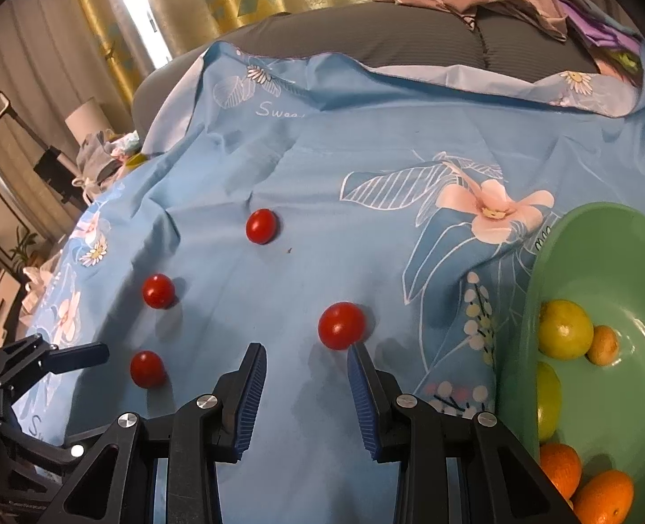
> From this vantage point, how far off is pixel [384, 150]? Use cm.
29
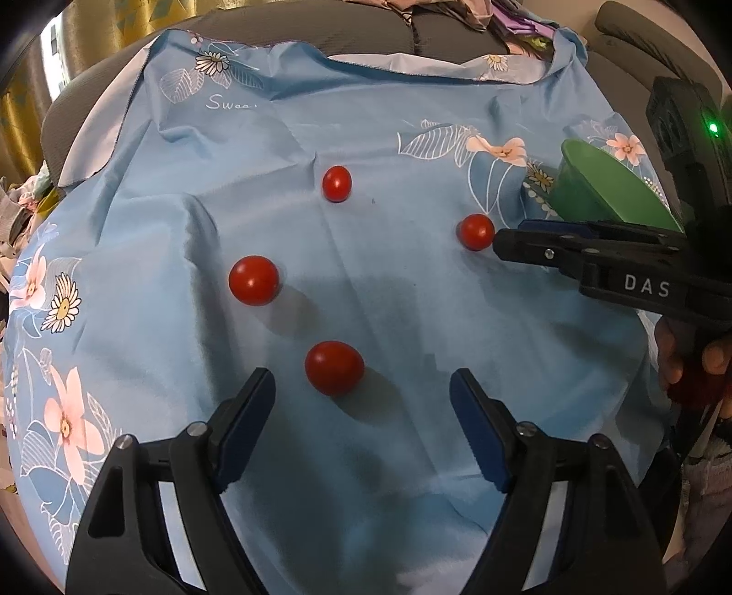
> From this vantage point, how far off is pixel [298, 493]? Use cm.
11
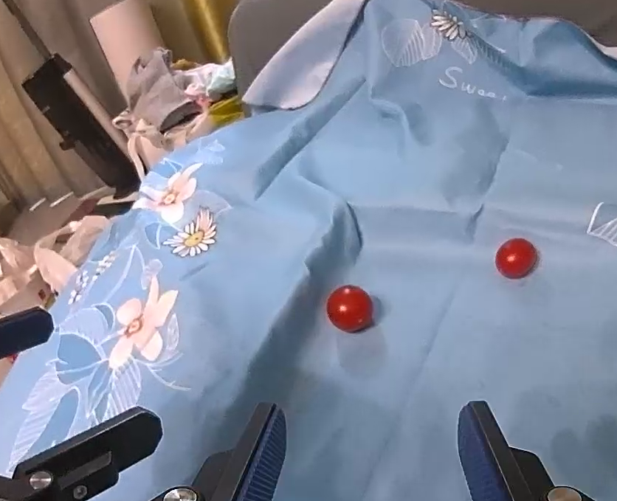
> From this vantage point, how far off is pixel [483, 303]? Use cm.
29
